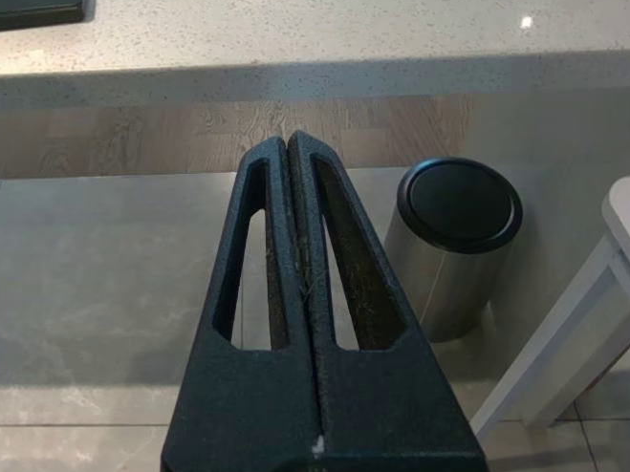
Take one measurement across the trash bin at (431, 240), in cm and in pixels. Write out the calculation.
Actual size ≈ 18.9 cm
Edge pixels: (391, 223), (499, 271)
Apparent size = √((499 − 391)² + (271 − 223)²) = 118 px
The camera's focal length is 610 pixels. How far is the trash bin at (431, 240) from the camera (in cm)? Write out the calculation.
Distance = focal length × actual size ÷ apparent size = 610 × 18.9 ÷ 118 = 97.7 cm
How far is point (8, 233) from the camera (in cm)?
138.1
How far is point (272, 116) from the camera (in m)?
1.566
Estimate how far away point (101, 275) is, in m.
1.299
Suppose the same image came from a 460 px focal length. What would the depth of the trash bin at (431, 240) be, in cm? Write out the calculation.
Distance = focal length × actual size ÷ apparent size = 460 × 18.9 ÷ 118 = 73.7 cm
